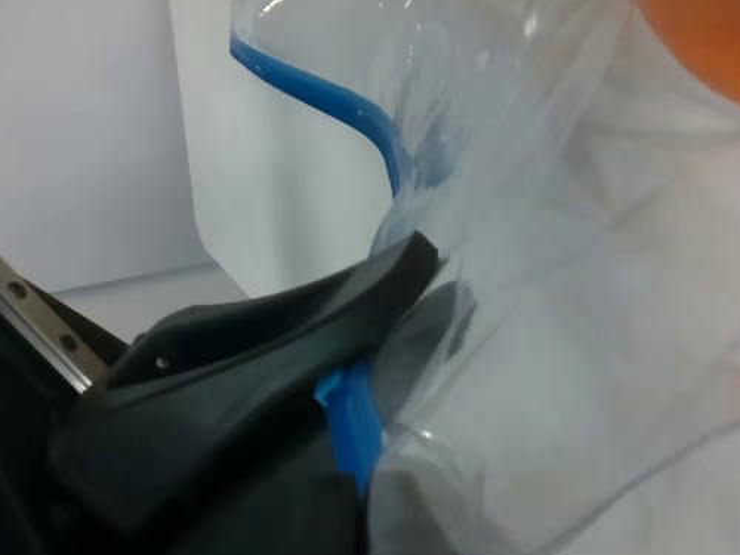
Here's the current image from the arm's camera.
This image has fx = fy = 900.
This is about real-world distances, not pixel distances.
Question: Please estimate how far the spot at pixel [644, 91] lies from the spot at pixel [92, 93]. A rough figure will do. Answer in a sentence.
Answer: The estimated distance from the spot at pixel [92, 93] to the spot at pixel [644, 91] is 600 mm.

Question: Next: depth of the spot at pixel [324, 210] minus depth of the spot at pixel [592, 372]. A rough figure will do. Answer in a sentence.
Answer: Along the depth axis, the spot at pixel [324, 210] lies beyond the spot at pixel [592, 372] by 218 mm.

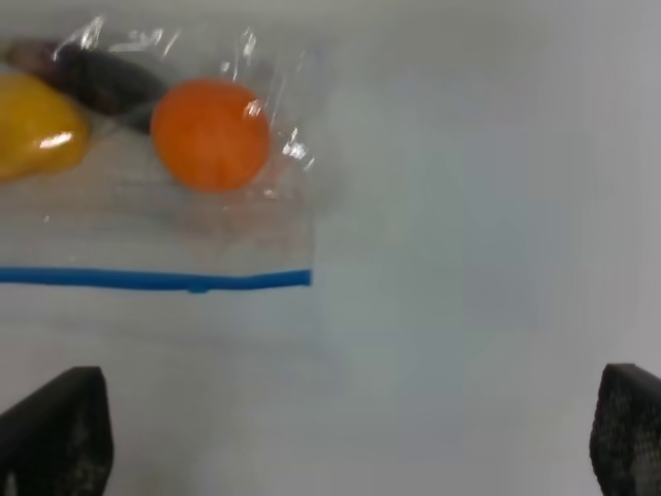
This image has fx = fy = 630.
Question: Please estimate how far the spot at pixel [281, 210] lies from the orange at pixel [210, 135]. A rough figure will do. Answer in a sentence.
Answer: The estimated distance from the orange at pixel [210, 135] to the spot at pixel [281, 210] is 74 mm.

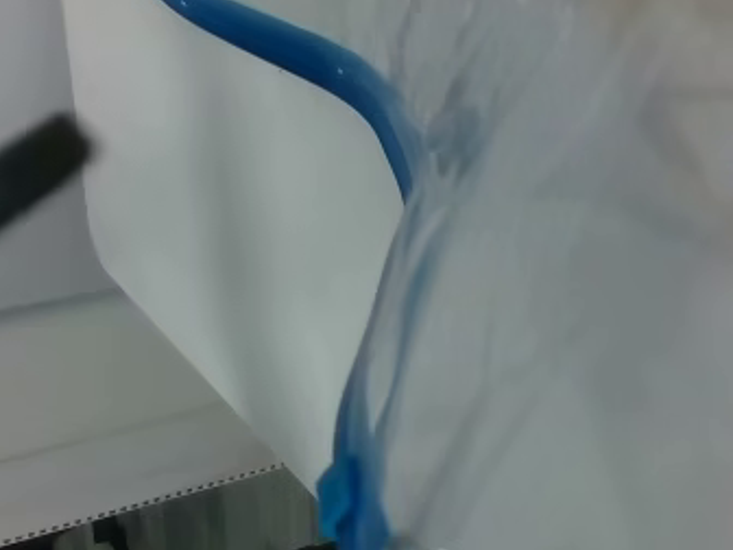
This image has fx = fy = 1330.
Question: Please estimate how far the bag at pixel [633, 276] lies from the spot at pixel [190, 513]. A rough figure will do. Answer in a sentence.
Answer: The estimated distance from the spot at pixel [190, 513] to the bag at pixel [633, 276] is 2604 mm.

